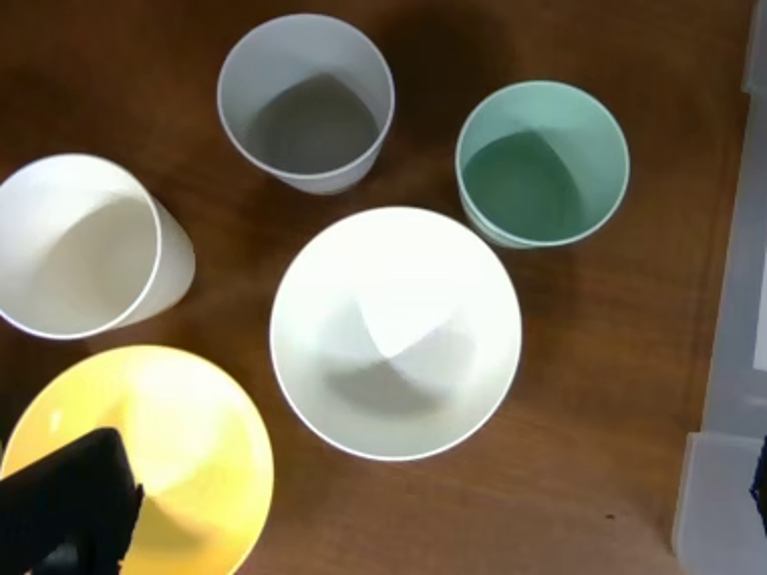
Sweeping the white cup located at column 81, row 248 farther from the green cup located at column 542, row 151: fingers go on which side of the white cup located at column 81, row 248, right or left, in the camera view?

right

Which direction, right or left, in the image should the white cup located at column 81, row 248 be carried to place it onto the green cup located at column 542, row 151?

right

